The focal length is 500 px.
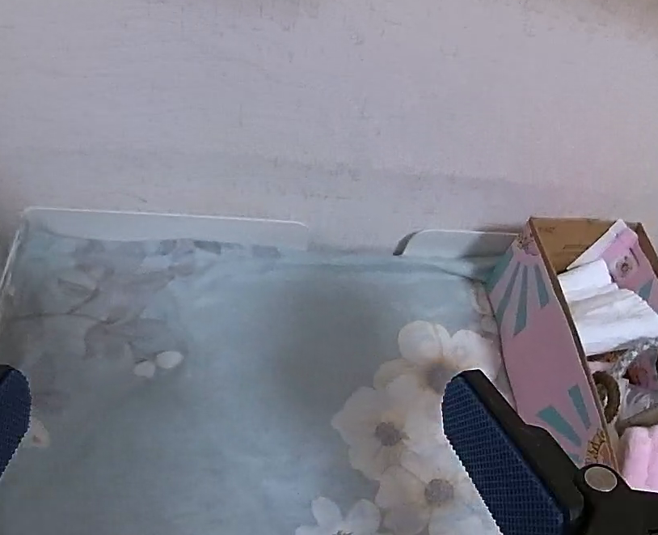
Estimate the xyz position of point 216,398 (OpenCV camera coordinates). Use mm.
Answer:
(-90, 108, 388)

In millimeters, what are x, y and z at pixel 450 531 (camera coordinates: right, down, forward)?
(111, 218, 367)

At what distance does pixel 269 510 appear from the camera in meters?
0.35

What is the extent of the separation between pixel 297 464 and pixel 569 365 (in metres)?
0.24

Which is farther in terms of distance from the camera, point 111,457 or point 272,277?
point 272,277

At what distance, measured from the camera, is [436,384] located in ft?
1.48

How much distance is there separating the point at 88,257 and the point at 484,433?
1.336 feet

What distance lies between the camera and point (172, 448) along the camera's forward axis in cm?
35.6

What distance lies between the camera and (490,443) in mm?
91

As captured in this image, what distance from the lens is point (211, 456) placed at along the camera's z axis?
0.36 meters

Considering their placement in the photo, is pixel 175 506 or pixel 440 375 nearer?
pixel 175 506

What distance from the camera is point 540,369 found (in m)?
0.43

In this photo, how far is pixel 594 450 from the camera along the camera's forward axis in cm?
33.9

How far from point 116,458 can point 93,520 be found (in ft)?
0.18

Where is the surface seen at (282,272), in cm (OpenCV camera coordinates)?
(-4.4, 0.4, 46.8)

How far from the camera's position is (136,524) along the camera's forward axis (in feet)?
1.03

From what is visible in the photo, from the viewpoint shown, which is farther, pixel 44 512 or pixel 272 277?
pixel 272 277

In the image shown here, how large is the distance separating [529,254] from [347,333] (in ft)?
0.63

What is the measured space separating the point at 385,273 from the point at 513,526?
42.1 centimetres

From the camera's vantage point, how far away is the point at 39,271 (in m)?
0.39

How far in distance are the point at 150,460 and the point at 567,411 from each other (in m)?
0.34
